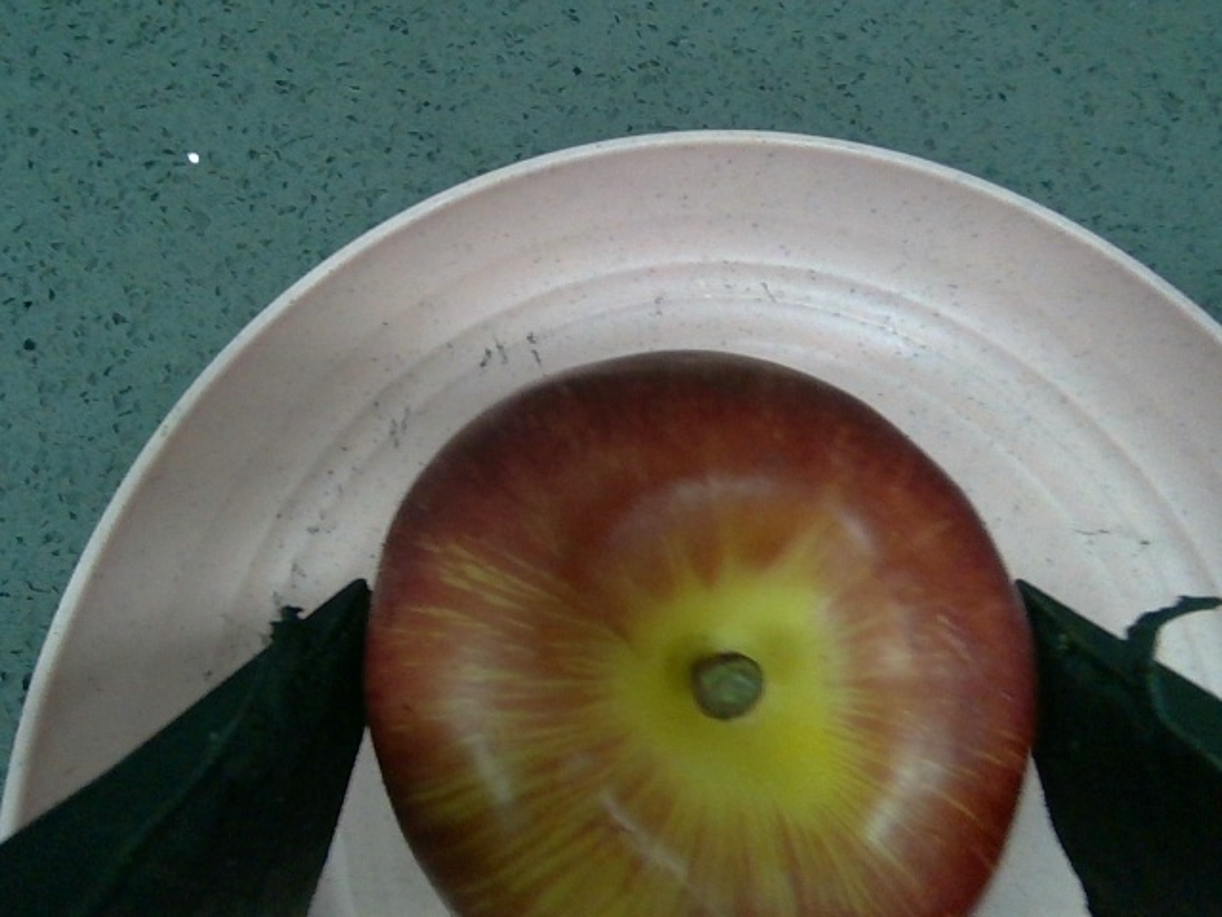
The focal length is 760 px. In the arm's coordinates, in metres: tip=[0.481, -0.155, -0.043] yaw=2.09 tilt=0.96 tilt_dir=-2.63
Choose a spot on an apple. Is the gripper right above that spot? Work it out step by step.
Apple: pixel (707, 652)
Where the gripper would land: (686, 608)
Offset right in the picture ≈ -0.002 m
Offset up in the picture ≈ -0.012 m
Picture right, in the arm's axes = (cos(yaw), sin(yaw)) = (cos(2.09), sin(2.09)) = (-0.496, 0.868)
Picture up, in the arm's axes = (-sin(yaw), cos(yaw)) = (-0.868, -0.496)
Move = offset right * picture right + offset up * picture up = -0.002 * (-0.496, 0.868) + (-0.012) * (-0.868, -0.496) = (0.011, 0.004) m
Goal = tip + move = (0.481, -0.155) + (0.011, 0.004) = (0.492, -0.151) m
Length of the move = sqrt(0.011^2 + 0.004^2) = 0.012 m
Lined up (within 0.02 m)? 0.012 < 0.02, so yes
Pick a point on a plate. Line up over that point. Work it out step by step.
Plate: pixel (764, 230)
Where the gripper would land: (686, 608)
Offset right in the picture ≈ 0.020 m
Offset up in the picture ≈ 0.081 m
Picture right, in the arm's axes = (cos(yaw), sin(yaw)) = (cos(2.09), sin(2.09)) = (-0.496, 0.868)
Picture up, in the arm's axes = (-sin(yaw), cos(yaw)) = (-0.868, -0.496)
Move = offset right * picture right + offset up * picture up = 0.020 * (-0.496, 0.868) + 0.081 * (-0.868, -0.496) = (-0.080, -0.023) m
Goal = tip + move = (0.481, -0.155) + (-0.080, -0.023) = (0.401, -0.178) m
Length of the move = sqrt((-0.080)^2 + (-0.023)^2) = 0.083 m
Lined up before the move (within 0.02 m)? 0.083 >= 0.02, so no
